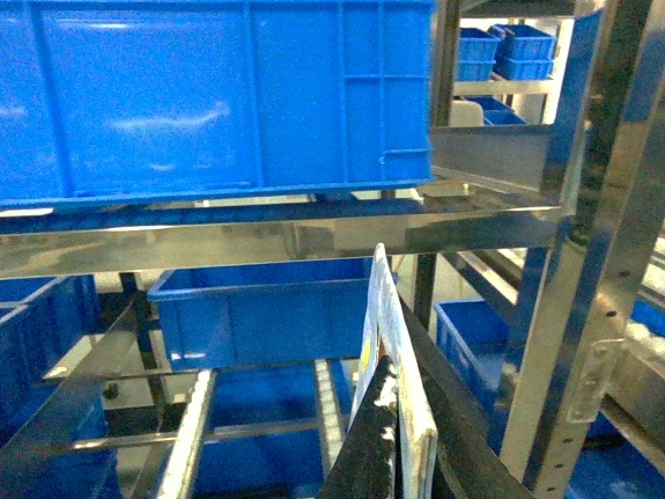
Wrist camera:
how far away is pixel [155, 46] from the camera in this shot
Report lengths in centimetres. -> 31.3 centimetres
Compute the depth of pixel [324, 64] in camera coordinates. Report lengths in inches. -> 12.8 inches
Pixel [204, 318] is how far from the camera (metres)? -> 0.942 metres
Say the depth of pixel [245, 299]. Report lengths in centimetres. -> 95.9 centimetres
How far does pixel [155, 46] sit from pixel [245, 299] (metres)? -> 0.690 metres
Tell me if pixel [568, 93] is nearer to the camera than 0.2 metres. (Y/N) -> N
